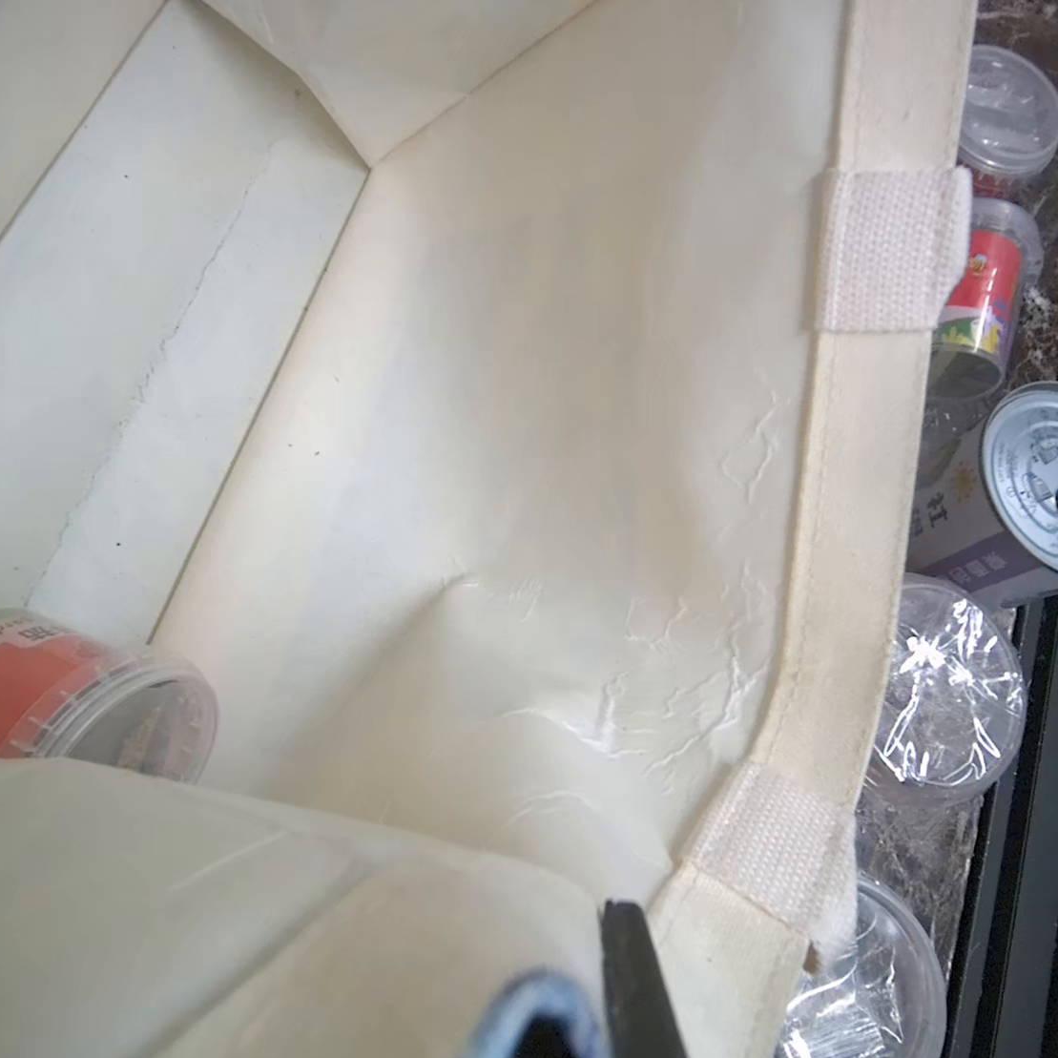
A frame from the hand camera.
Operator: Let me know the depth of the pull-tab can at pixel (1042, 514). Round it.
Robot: Approximately 0.24 m.
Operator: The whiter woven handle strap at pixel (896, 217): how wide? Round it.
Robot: Approximately 0.03 m.
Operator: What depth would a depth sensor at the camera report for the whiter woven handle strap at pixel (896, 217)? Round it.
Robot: Approximately 0.14 m.
